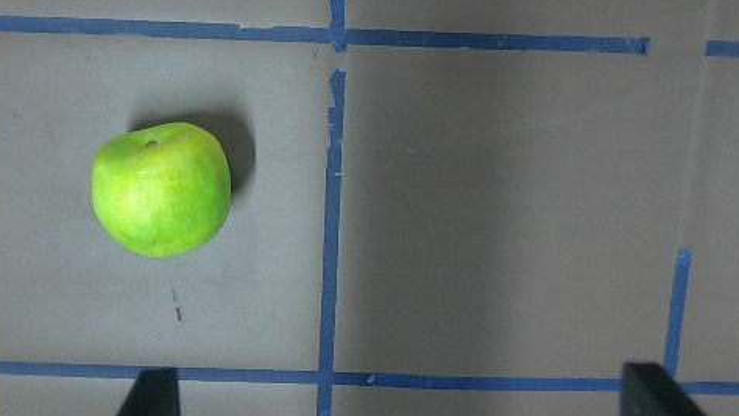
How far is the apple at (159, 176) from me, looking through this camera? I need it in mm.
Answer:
405mm
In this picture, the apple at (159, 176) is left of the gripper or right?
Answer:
Left
